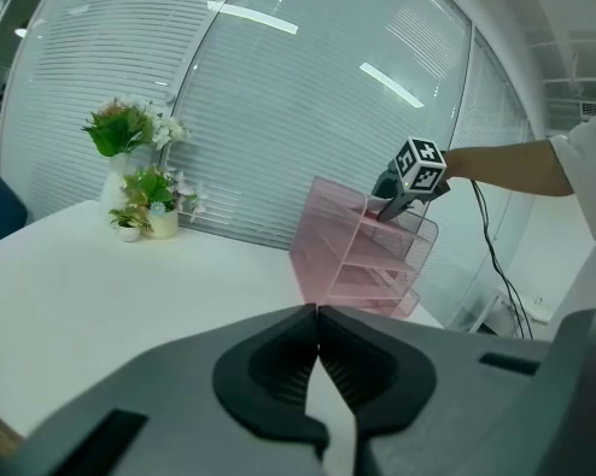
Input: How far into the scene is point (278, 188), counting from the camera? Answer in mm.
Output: Around 584 mm.
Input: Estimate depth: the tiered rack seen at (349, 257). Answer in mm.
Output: Around 344 mm.
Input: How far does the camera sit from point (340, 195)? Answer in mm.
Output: Around 373 mm.
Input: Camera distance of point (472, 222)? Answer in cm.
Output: Around 90.2 cm.
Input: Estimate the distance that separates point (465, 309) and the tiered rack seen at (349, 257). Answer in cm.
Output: Around 208.0 cm.
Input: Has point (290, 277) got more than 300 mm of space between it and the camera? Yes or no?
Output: Yes.
